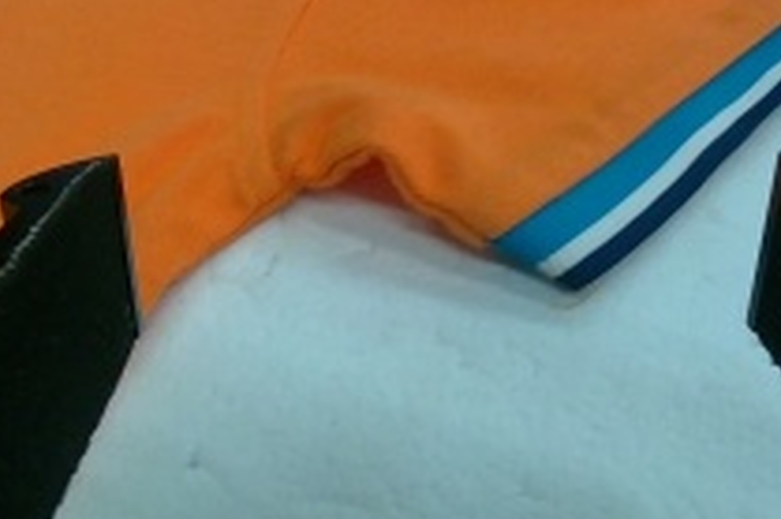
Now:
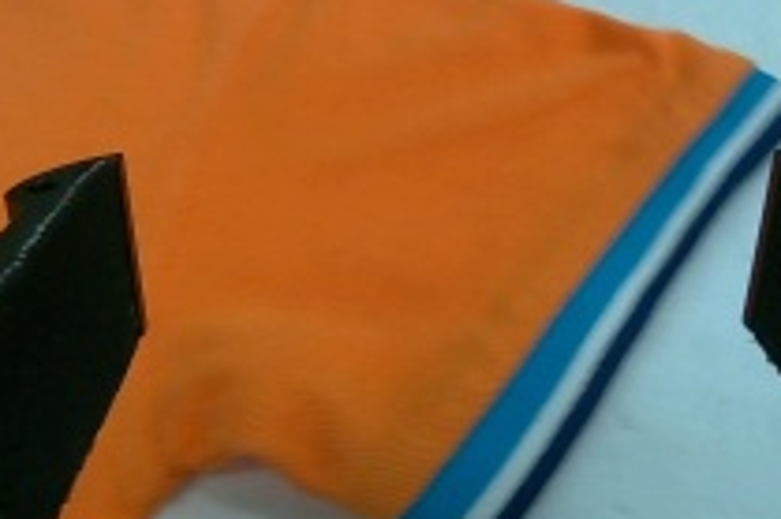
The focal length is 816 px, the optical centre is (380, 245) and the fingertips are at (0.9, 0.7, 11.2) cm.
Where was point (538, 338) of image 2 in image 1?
[642, 132]
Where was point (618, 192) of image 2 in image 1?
[721, 44]
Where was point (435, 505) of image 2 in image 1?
[540, 232]
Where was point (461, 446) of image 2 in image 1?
[568, 192]
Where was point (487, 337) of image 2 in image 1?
[596, 122]
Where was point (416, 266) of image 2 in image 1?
[528, 69]
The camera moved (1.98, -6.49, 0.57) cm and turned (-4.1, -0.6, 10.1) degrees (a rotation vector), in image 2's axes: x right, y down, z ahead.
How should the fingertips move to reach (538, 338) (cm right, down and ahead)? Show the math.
Same point in image 1: (642, 132)
Lens distortion: small
Without the rotation = (642, 132) rotated by (4.1, 0.6, -10.1) degrees = (626, 26)
Parallax in y = 26 - 338 = -312 px
Pixels from centre = 26 - 245 = -219 px
Depth = (focal length · move down - pixels from centre · move ahead) / parallax = (816 · (-6.49) - (-219) · 0.57) / (-312) = (-5295.84 - (-124.83)) / (-312) = -5171.01 / (-312) = 16.6 cm
Right of the camera = (x - centre x) · depth / focal length = (538 - 380) · 16.6 / 816 = 3.2 cm
Down from the camera = (y - centre y) · depth / focal length = (338 - 245) · 16.6 / 816 = 1.9 cm
From the fingertips = (right, down, depth) - fingertips = (3.2, 1.9, 16.6) - (0.9, 0.7, 11.2) = (2.3, 1.2, 5.4) cm
Between the fingers? no
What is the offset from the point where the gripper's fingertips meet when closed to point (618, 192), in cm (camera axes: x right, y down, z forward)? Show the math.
Same point in image 1: (721, 44)
Lens distortion: small
Without the rotation = (721, 44) rotated by (4.1, 0.6, -10.1) degrees = (692, -80)
Parallax in y = -80 - 192 = -272 px
Pixels from centre = -80 - 245 = -325 px
Depth = (focal length · move down - pixels from centre · move ahead) / parallax = (816 · (-6.49) - (-325) · 0.57) / (-272) = (-5295.84 - (-185.25)) / (-272) = -5110.59 / (-272) = 18.8 cm
Right of the camera = (x - centre x) · depth / focal length = (618 - 380) · 18.8 / 816 = 5.5 cm
Down from the camera = (y - centre y) · depth / focal length = (192 - 245) · 18.8 / 816 = -1.2 cm
From the fingertips = (right, down, depth) - fingertips = (5.5, -1.2, 18.8) - (0.9, 0.7, 11.2) = (4.6, -1.9, 7.6) cm
Between the fingers? no
